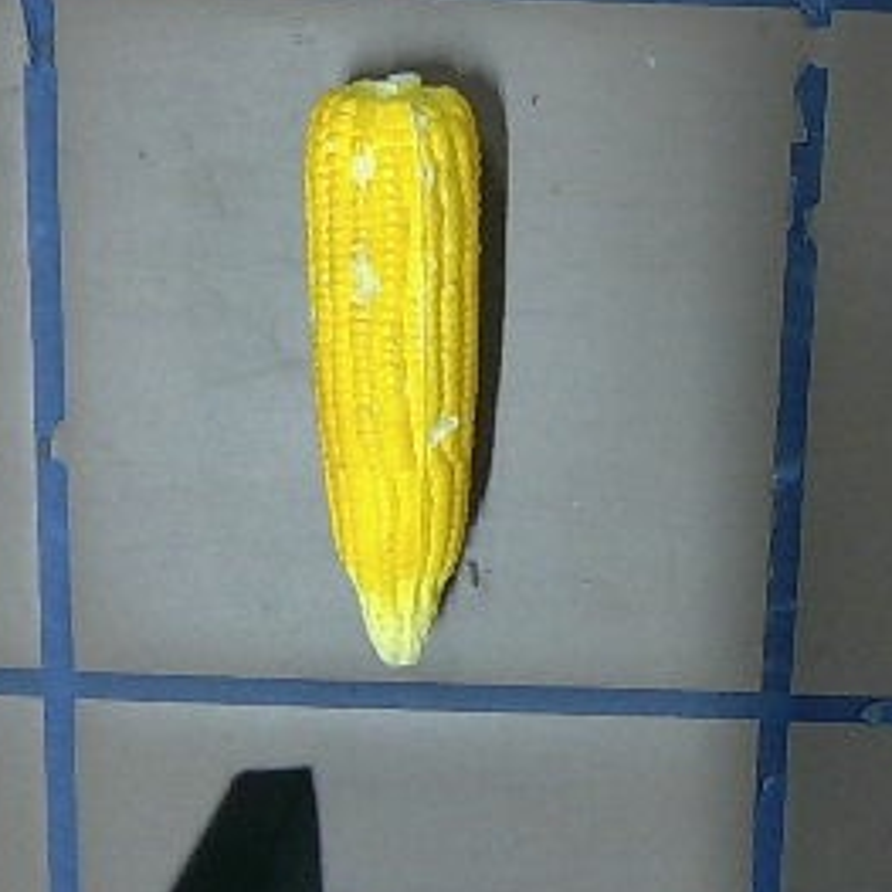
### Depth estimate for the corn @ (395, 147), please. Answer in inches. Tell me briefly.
The distance between the lens and the corn @ (395, 147) is 17.5 in.

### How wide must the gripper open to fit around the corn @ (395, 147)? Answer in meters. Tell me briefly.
The span of the corn @ (395, 147) from edge to edge is 0.047 m.

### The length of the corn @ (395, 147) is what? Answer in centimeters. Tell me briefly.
At its longest, the corn @ (395, 147) measures roughly 18.2 cm.

